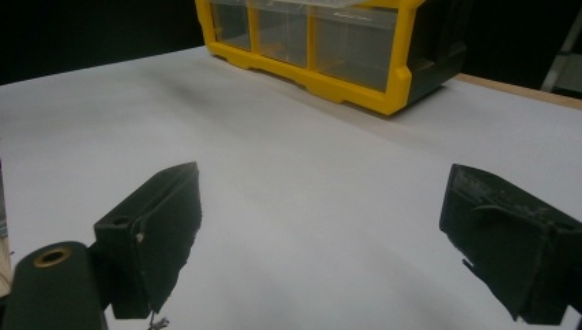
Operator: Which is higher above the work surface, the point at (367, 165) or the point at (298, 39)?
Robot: The point at (298, 39).
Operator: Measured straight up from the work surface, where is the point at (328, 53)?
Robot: 51 millimetres.
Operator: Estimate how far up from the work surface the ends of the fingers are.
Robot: 80 millimetres.
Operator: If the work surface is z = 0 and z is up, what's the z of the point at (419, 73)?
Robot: 47 millimetres.
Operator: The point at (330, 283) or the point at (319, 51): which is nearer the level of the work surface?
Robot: The point at (330, 283).
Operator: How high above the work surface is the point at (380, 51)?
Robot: 66 millimetres.
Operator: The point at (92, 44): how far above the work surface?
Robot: 33 millimetres.
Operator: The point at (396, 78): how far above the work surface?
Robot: 48 millimetres.
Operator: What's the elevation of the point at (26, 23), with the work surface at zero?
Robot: 75 millimetres.
